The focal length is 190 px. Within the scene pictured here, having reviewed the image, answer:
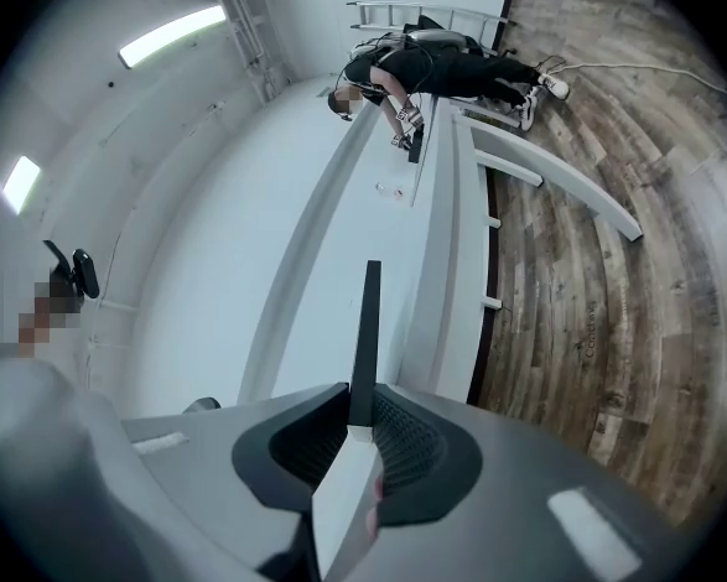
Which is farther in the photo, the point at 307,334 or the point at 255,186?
the point at 255,186

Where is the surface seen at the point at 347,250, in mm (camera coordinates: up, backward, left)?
(272, -1242, 109)

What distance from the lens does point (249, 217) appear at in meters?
1.252

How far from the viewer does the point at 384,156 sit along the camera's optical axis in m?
1.444

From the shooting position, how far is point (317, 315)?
1.153m

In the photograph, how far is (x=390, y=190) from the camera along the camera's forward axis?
132.6 cm

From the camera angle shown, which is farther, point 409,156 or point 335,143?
point 335,143

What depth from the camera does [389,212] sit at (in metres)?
1.289

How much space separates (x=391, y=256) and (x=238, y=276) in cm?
104.4

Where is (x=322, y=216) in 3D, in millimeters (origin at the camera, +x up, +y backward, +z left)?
(563, -1335, 307)

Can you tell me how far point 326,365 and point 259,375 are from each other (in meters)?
0.482

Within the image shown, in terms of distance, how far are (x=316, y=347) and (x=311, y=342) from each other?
0.045m

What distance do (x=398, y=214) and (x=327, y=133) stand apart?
1.109 meters

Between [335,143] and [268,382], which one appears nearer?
[268,382]

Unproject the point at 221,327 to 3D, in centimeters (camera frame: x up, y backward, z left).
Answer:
(-23.8, -105.9, 95.0)

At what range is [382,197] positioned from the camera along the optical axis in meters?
1.328

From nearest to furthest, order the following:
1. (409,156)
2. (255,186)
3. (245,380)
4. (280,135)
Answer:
(245,380), (409,156), (255,186), (280,135)

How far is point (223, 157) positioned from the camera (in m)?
1.534

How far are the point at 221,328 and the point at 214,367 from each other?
0.868ft

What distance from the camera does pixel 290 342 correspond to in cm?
112.5

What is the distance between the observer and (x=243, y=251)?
1179mm

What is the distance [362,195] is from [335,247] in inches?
19.02

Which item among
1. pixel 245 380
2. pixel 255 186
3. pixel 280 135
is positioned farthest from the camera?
pixel 280 135
